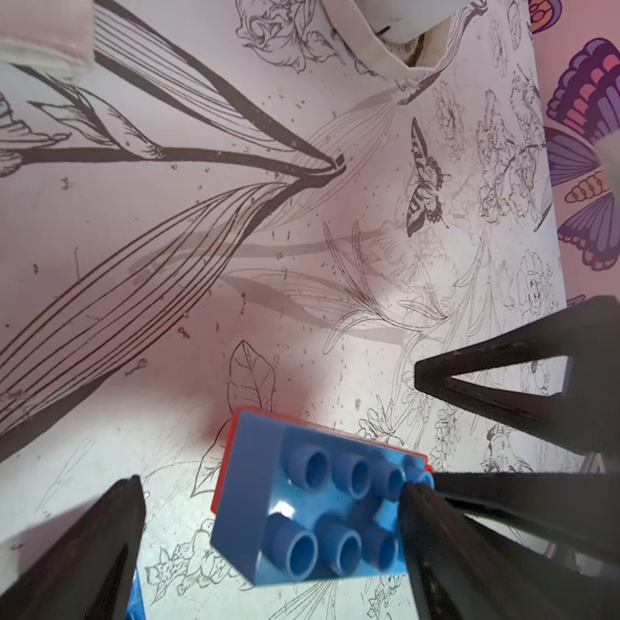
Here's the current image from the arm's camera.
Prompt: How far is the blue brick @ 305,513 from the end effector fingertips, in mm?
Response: 16mm.

